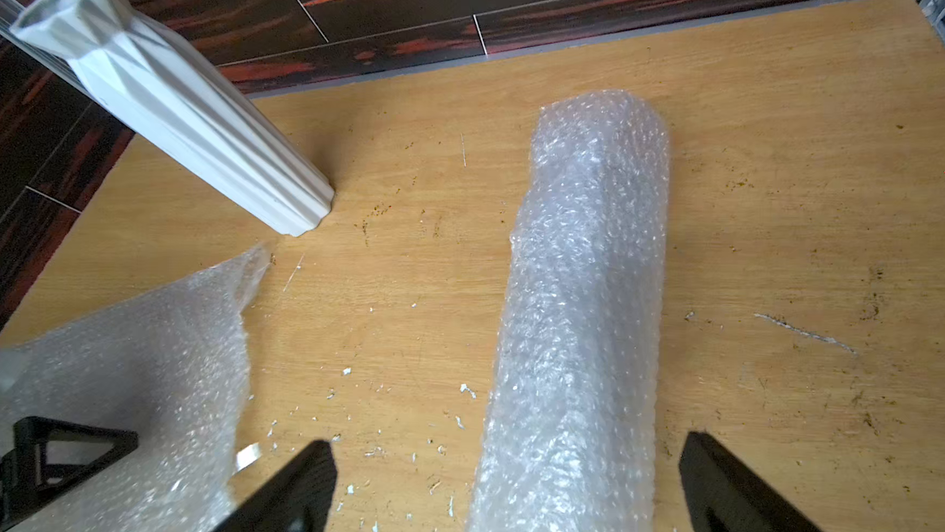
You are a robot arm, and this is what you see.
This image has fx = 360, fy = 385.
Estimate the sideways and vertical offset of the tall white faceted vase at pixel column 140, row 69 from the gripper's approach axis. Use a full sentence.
The alignment correction needed for the tall white faceted vase at pixel column 140, row 69 in the gripper's frame is 26.6 cm to the left and 8.0 cm up.
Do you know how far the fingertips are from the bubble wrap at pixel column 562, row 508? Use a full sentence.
The bubble wrap at pixel column 562, row 508 lies roughly 10.8 cm from the fingertips.
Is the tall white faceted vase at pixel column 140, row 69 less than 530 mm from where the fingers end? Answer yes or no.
yes
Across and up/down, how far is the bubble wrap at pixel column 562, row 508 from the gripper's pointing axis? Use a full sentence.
In the gripper frame, pointing the fingers straight at the bubble wrap at pixel column 562, row 508 calls for a shift of 2.9 cm to the right and 9.5 cm down.
